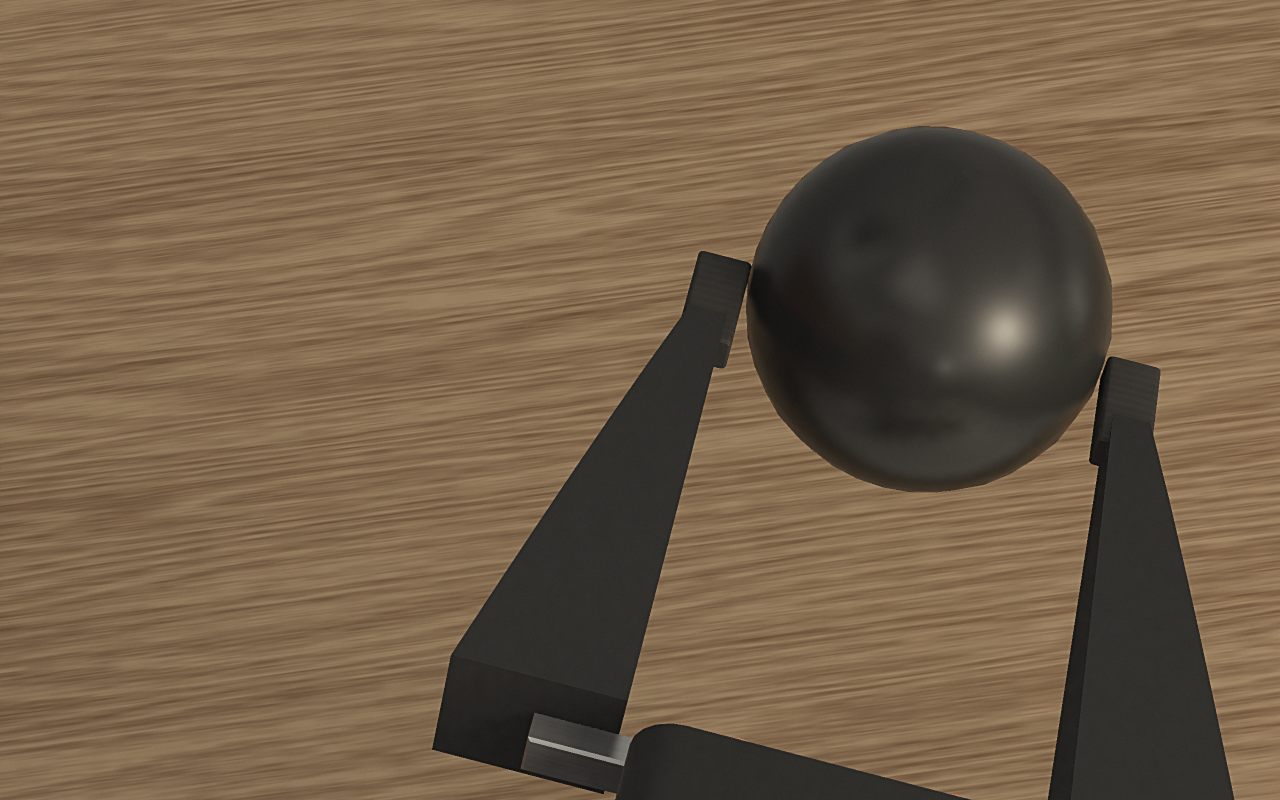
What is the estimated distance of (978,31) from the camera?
2613 mm

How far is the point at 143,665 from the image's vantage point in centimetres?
225.1

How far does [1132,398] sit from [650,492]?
0.098 metres

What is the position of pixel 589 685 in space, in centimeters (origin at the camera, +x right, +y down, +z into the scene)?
(-0.8, 4.5, 54.0)

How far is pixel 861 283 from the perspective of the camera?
1.977ft

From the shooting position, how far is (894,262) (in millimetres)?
601

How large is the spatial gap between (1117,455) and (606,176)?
193.8cm

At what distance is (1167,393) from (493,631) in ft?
6.041

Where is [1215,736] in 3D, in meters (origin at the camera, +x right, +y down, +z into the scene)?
(0.093, 0.054, 0.558)

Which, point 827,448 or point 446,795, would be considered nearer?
point 827,448

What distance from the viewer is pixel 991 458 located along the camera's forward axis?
61.5cm

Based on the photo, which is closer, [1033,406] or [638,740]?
[638,740]

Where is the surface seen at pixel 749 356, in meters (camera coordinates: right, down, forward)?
(0.076, -0.030, 2.399)

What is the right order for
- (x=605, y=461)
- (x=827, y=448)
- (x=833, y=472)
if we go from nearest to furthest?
(x=605, y=461)
(x=827, y=448)
(x=833, y=472)

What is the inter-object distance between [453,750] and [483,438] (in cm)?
181.2

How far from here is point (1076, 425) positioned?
2.333 m

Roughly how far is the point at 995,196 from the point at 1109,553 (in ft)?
0.220

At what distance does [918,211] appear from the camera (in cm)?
60.4

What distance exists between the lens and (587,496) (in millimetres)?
573

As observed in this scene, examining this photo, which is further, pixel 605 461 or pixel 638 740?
pixel 605 461

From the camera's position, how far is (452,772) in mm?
2173

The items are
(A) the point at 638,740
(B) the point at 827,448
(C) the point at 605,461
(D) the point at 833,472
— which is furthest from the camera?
(D) the point at 833,472

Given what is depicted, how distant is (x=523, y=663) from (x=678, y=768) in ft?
0.108
